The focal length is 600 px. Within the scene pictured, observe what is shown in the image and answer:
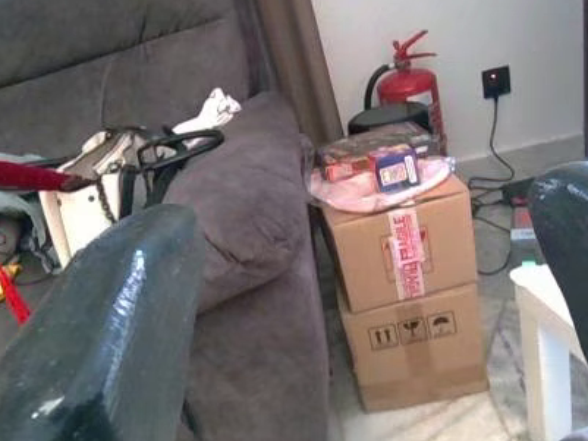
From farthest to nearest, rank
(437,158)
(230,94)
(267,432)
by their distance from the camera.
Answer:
(230,94) → (437,158) → (267,432)

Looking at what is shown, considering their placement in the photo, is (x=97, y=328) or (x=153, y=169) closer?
(x=97, y=328)

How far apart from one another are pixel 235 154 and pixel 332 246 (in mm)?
234

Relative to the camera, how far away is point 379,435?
1.06 meters

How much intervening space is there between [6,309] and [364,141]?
0.69 meters

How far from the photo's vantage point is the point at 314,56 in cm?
143.9

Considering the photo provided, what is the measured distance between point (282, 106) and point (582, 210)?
1.10m

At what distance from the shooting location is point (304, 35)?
1423 mm

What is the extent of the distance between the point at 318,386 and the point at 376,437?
0.978ft

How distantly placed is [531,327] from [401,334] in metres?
0.26

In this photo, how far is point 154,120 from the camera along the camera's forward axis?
115.0cm

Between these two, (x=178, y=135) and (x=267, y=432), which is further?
(x=178, y=135)

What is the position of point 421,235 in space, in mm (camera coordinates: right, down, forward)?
(209, 25, 953)

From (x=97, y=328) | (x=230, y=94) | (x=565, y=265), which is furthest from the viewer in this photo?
(x=230, y=94)

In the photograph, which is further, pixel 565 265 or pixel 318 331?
pixel 318 331

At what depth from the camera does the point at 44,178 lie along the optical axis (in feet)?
2.68

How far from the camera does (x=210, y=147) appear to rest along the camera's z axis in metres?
0.95

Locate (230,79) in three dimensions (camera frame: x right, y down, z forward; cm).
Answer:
(-12.3, -27.5, 116.3)

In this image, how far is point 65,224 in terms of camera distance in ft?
2.94

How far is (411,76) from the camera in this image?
151.6 cm

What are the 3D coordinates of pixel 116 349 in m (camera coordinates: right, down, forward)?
(-0.019, 0.014, 0.063)

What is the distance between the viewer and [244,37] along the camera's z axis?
1.20 metres

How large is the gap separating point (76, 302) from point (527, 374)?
36.37 inches
